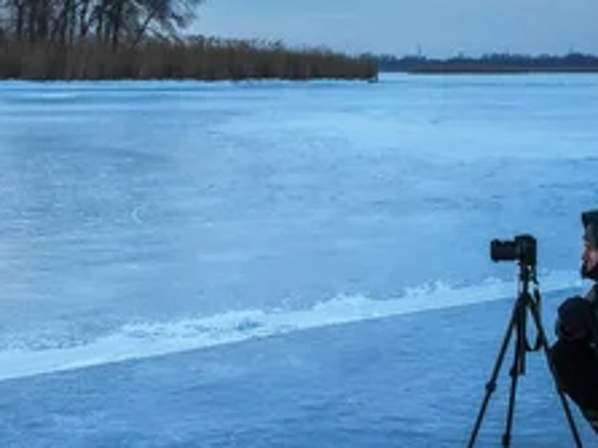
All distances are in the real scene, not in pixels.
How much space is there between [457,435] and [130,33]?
51.9 metres

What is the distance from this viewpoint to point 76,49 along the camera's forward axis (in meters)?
33.0

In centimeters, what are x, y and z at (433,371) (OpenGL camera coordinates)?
(49, -54, -424)

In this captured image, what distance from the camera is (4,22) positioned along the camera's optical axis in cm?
5439

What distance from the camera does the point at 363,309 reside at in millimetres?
5221

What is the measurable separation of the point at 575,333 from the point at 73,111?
59.0ft

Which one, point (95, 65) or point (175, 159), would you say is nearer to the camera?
point (175, 159)

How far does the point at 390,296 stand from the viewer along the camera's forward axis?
18.2 feet

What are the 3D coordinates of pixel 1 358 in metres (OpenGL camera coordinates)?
(-1.14, -0.51, -4.20)

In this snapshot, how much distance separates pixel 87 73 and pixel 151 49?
247cm

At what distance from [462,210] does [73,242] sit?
310 cm

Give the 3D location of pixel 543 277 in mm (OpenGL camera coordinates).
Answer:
(1273, -275, -6042)

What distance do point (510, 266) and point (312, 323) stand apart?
185 cm

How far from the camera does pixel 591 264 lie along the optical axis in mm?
3016

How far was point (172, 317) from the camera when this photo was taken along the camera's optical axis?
16.3 feet

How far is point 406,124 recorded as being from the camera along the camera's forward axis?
1849 cm

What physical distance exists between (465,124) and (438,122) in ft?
2.34

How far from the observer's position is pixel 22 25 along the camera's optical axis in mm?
53192

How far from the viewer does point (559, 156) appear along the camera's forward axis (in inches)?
494
